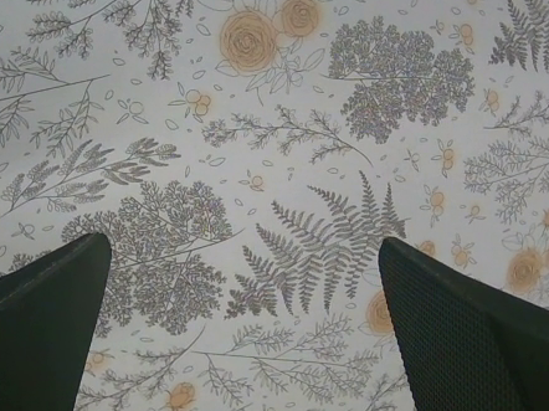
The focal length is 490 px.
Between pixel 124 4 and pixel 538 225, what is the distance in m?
0.39

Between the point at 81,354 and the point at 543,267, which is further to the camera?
the point at 543,267

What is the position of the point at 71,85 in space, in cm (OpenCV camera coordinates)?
(-11.9, -7.1, 27.7)

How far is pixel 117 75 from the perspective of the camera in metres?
0.29

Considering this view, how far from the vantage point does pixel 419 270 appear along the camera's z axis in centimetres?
11.8

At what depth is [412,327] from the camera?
12.2cm

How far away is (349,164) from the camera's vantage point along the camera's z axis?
361 millimetres

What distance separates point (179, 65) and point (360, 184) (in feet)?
0.52

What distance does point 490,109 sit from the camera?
402 mm

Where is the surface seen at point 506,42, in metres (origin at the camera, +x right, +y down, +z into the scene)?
(0.186, -0.131, 0.395)

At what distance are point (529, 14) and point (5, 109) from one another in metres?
0.40

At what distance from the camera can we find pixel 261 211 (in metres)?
0.34

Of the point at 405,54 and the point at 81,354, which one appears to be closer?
the point at 81,354

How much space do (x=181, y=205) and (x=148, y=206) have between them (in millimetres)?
22

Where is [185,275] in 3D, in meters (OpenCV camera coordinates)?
(-0.060, 0.047, 0.328)

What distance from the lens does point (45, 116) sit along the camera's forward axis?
0.27 metres

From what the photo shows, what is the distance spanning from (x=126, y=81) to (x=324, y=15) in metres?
0.14

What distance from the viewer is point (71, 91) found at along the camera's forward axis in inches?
10.91

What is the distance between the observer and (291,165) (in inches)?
13.49

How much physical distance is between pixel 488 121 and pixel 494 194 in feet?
0.21

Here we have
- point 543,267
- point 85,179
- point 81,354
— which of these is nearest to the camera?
point 81,354

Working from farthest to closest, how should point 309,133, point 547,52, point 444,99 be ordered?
point 547,52, point 444,99, point 309,133

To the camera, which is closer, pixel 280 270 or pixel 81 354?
pixel 81 354
